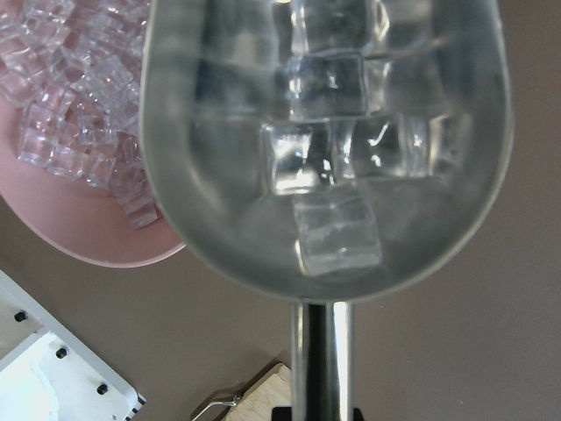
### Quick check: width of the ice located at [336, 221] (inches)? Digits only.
0.8

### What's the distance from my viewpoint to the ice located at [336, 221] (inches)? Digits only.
4.2

